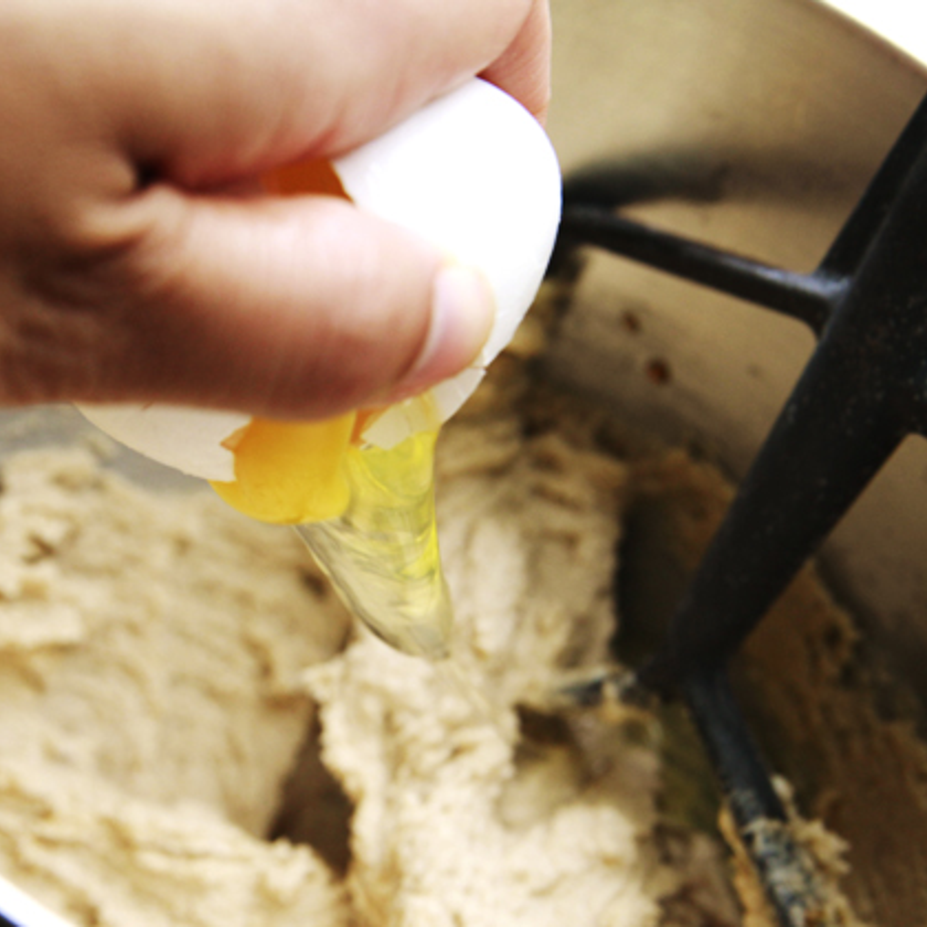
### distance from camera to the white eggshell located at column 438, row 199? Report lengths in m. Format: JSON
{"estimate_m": 0.144}

